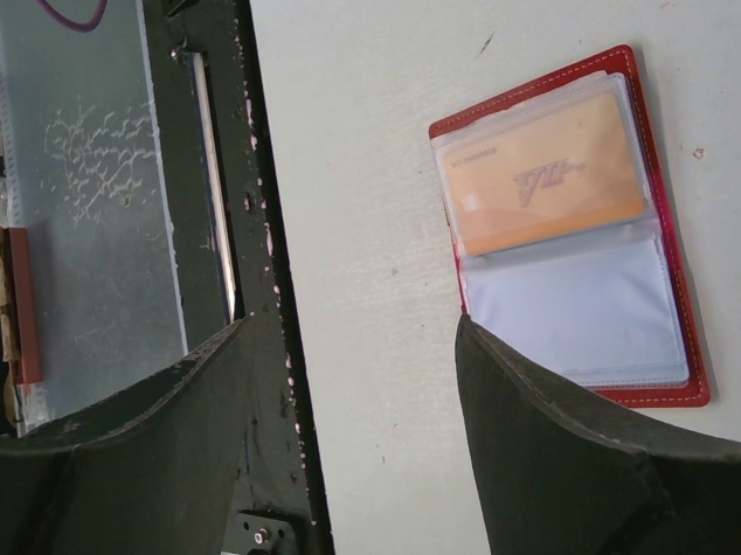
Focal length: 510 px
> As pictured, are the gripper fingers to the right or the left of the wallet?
left
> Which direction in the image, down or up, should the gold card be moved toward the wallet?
down
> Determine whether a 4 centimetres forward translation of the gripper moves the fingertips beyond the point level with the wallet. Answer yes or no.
no
